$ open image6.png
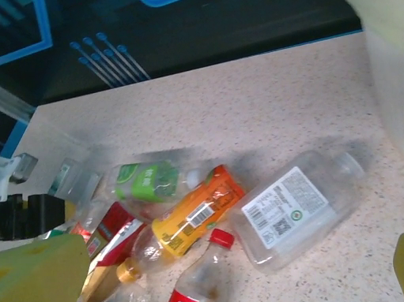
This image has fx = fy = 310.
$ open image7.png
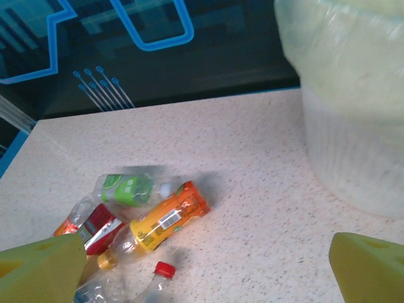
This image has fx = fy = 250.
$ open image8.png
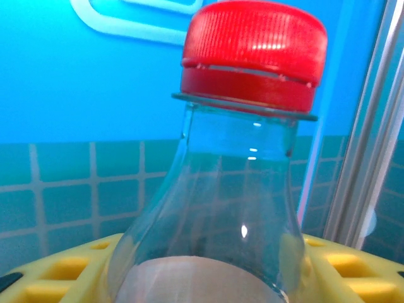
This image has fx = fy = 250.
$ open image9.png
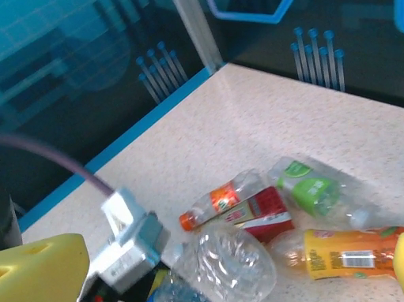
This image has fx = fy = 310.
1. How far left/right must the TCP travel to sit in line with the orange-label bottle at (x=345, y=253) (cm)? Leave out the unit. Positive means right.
+12.9
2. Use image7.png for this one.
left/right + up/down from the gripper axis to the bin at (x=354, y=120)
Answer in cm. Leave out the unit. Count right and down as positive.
[+12.9, -0.4]
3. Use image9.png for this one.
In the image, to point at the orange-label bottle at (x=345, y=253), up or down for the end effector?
down
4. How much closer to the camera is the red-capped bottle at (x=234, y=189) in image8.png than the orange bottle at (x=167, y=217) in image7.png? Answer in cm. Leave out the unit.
32.5
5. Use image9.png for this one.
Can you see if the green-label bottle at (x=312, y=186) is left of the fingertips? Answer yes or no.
No
